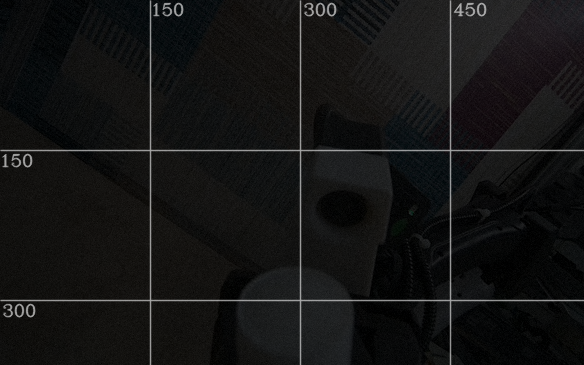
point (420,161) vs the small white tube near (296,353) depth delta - 61.8 cm
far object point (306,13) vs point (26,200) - point (306,13)
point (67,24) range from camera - 61.5 cm
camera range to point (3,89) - 64.1 cm
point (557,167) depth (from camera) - 64.6 cm
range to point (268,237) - 74.4 cm
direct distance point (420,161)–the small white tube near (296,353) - 67.9 cm
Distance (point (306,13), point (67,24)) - 47.7 cm
